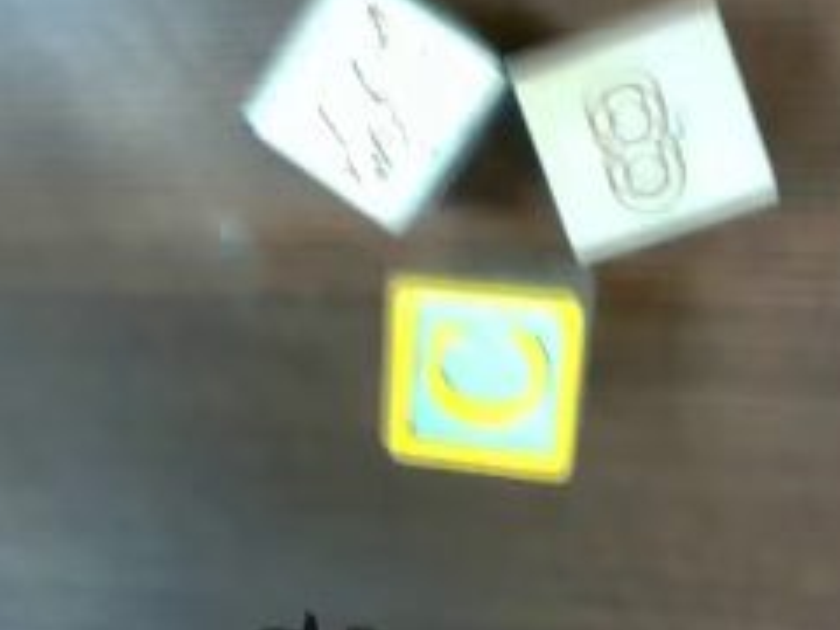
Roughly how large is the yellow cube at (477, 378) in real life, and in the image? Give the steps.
True size ~ 3.0 cm
Edges: (385, 370), (577, 387)
Size in the image = sqrt((577 - 385)**2 + (387 - 370)**2) = 193 px
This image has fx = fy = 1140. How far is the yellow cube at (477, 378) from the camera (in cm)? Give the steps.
Distance from the camera = focal length * true size / size in the image = 1140 * 3.0 / 193 = 17.7 cm
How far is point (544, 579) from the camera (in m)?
0.213
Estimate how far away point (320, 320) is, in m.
0.215
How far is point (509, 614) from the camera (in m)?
0.216
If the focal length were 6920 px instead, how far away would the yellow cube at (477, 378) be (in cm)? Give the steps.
Distance from the camera = focal length * true size / size in the image = 6920 * 3.0 / 193 = 107.6 cm
